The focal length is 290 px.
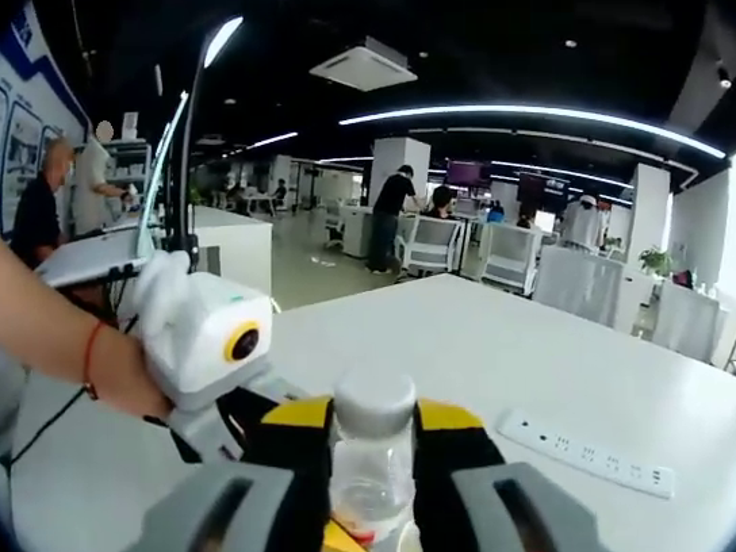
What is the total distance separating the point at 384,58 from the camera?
2.314 meters

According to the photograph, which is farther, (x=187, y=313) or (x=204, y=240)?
(x=204, y=240)

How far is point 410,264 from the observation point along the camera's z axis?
2692 millimetres

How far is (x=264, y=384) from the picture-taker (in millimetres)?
179

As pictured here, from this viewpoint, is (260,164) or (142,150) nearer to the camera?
(142,150)

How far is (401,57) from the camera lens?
2423mm

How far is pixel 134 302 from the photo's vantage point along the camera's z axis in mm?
115

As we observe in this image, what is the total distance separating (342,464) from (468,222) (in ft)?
11.780

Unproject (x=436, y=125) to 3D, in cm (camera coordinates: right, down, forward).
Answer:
(133.0, -294.7, 487.5)

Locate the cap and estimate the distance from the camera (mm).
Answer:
[372,397], 106 mm

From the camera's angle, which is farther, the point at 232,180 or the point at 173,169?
the point at 232,180

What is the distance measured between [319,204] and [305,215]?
1.264ft

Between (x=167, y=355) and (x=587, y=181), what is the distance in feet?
20.954

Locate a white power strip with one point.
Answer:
[589,452]

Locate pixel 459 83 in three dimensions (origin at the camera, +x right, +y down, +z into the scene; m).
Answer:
(1.157, -2.454, 2.868)

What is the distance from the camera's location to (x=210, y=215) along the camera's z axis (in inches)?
83.39

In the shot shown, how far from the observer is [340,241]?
15.256 ft

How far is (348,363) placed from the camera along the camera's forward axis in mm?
416

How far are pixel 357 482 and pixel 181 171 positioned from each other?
1.875 ft
